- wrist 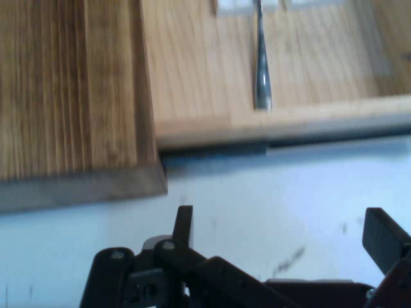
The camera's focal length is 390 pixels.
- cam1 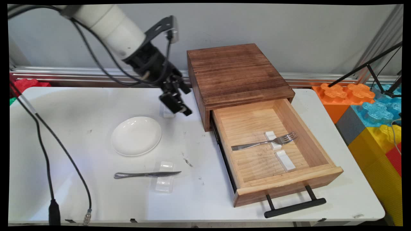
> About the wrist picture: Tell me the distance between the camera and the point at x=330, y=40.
It's about 0.471 m away.
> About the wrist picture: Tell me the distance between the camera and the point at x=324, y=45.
Its depth is about 0.469 m.
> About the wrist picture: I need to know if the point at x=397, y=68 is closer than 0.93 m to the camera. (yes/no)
yes
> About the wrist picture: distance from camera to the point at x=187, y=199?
0.428 m from the camera.
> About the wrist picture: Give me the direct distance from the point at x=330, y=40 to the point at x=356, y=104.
Roughly 0.162 m in a straight line.
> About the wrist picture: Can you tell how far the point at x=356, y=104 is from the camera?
Close to 0.341 m.
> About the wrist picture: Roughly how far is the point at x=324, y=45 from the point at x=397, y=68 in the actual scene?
Roughly 0.086 m.
